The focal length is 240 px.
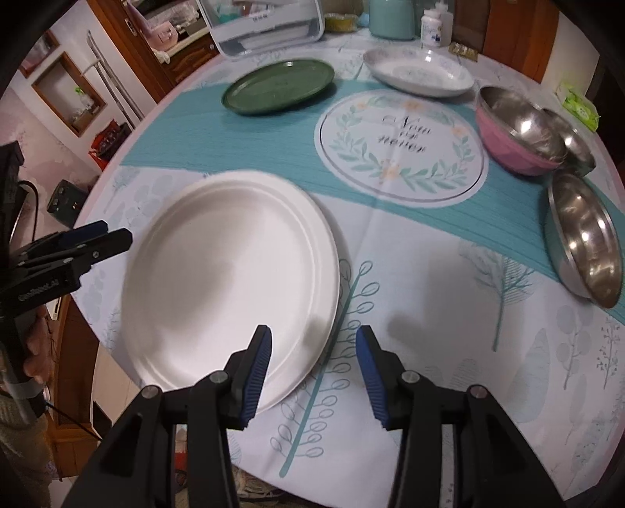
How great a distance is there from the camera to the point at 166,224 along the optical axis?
21.8 centimetres

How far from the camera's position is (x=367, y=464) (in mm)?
134

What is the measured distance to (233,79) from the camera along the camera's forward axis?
1.117 ft

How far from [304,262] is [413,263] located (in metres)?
0.086

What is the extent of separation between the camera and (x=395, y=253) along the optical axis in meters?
0.183

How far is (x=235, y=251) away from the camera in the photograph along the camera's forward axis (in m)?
0.206

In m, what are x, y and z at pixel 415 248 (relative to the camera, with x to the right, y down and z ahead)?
(0.083, -0.017, 0.182)

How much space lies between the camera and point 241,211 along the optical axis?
22.0 cm

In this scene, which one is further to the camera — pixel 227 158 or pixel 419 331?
pixel 227 158

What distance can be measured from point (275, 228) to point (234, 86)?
29.8 cm

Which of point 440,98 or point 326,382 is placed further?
point 440,98

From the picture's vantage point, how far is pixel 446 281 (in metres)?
0.169

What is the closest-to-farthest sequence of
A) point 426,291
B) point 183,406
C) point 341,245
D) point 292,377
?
point 183,406, point 292,377, point 426,291, point 341,245

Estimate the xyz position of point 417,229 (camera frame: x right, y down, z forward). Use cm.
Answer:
(8.8, -3.3, 18.6)

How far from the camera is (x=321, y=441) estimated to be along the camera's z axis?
146 millimetres

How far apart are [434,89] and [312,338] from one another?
329 mm

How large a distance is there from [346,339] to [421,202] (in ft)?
0.445

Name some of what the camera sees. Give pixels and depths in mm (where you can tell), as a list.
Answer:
- white plate [231,289]: 194 mm
- pale oval dish [418,72]
- pink bowl [519,130]
- round floral placemat [402,144]: 218 mm
- green plate [279,86]: 288 mm
- steel bowl [586,238]
